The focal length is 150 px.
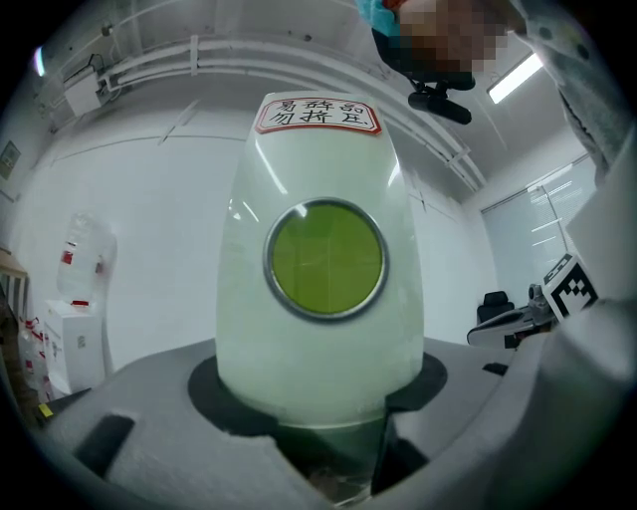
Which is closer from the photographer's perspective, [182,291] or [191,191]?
[182,291]

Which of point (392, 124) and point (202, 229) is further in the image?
point (392, 124)

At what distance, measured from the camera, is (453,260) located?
50.95 inches

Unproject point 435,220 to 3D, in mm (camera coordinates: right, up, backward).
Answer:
(1235, 362, -1330)

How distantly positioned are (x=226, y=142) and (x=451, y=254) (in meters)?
2.24

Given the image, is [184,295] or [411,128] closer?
[184,295]

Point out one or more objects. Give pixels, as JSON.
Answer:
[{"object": "panel", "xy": [318, 149]}]

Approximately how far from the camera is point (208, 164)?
0.71 m

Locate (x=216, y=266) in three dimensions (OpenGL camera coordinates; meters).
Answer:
(-0.473, -0.054, -0.620)

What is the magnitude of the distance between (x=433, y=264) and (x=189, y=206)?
179.5 centimetres

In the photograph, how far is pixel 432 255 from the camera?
1.16 meters

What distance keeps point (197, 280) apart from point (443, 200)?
8.358 feet

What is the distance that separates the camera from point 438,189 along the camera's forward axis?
1.60 m

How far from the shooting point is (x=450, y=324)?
1062 millimetres

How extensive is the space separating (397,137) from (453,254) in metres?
1.36

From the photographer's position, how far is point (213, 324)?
556 millimetres

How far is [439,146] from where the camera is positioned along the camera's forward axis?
1.16m

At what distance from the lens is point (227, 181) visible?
2.394 ft
